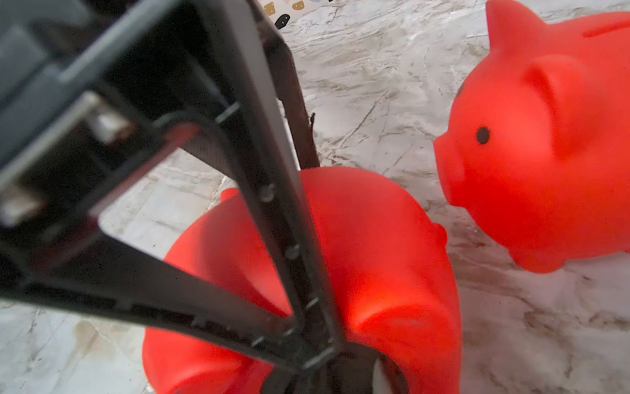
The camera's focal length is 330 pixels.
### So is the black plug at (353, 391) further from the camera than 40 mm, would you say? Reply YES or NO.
YES

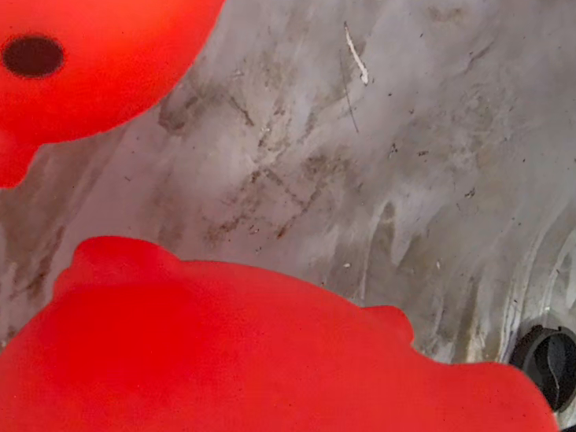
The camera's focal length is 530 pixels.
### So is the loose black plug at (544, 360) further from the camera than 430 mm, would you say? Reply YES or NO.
NO

